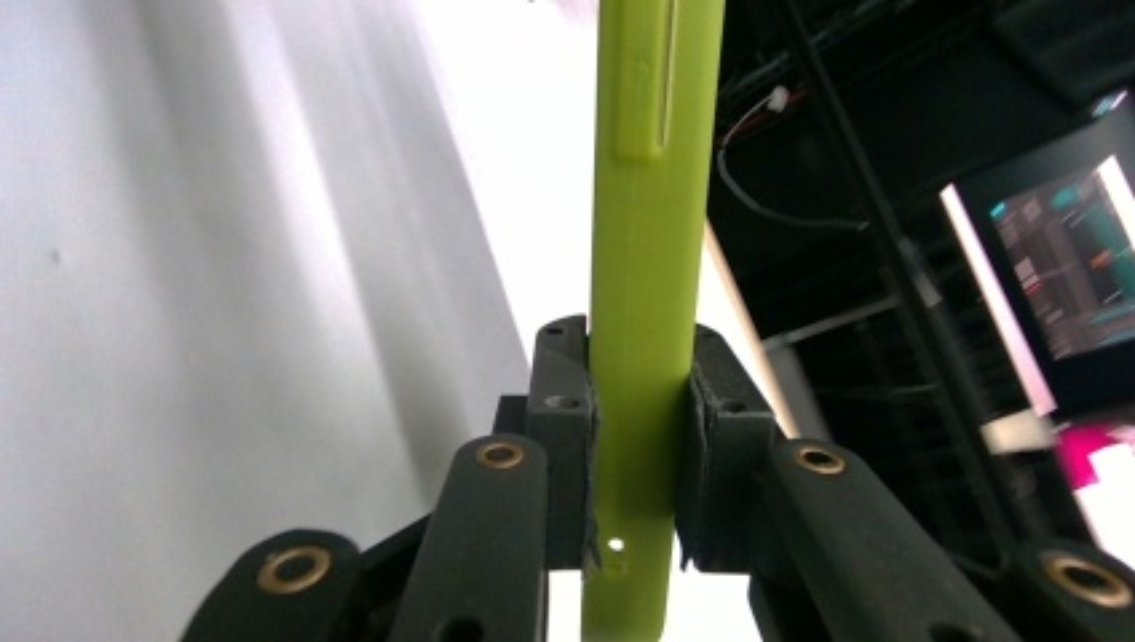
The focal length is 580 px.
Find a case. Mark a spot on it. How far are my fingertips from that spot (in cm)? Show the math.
Where the fingertips would meet: at (613, 354), depth ≈ 11.2 cm
Case: at (649, 268), depth ≈ 7.9 cm
Forward = object depth − fingertip depth = 7.9 − 11.2 = -3.3 cm
Right of the fingertips ≈ 0.2 cm
Down from the fingertips ≈ -1.4 cm
Total distance = √(forward² + right² + down²) = √((-3.3)² + 0.2² + (-1.4)²) = 3.6 cm
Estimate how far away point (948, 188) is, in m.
1.247
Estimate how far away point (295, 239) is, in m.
0.150
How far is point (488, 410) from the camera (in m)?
0.185
